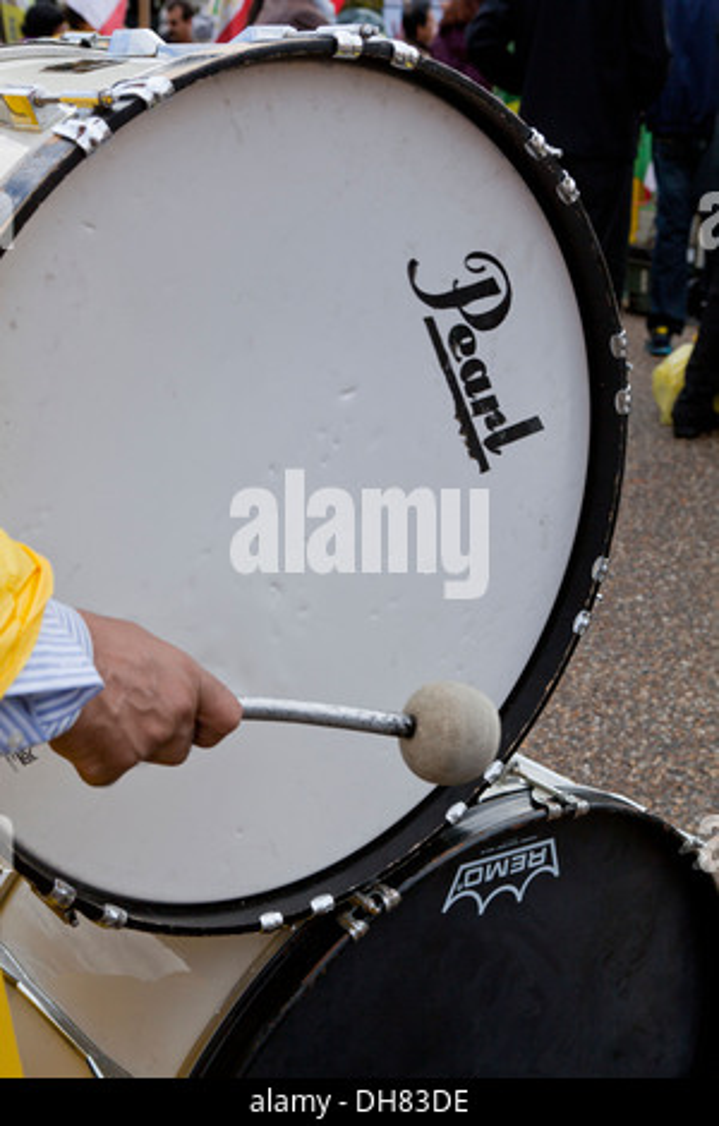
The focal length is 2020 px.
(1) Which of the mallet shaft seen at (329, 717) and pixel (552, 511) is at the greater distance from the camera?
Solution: pixel (552, 511)
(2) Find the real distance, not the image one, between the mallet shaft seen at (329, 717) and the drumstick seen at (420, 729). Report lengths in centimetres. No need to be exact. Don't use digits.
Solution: six centimetres
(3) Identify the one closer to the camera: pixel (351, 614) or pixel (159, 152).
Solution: pixel (159, 152)
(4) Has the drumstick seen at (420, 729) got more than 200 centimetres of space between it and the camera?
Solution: no
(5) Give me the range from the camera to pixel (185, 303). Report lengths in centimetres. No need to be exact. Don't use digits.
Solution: one hundred thirty-four centimetres
